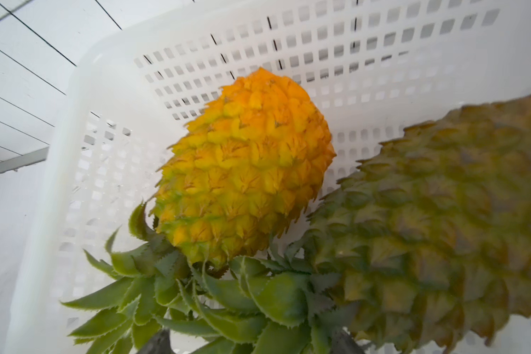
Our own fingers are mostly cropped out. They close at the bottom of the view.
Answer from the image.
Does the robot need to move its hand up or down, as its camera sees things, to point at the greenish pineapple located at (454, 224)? up
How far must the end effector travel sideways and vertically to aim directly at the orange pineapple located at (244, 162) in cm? 0.5 cm to the left and 4.8 cm up
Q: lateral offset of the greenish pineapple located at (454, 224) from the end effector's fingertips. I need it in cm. 7.6 cm to the right
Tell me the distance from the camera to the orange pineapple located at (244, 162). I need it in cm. 14.2 cm
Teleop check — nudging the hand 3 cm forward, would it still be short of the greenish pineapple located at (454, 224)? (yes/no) no
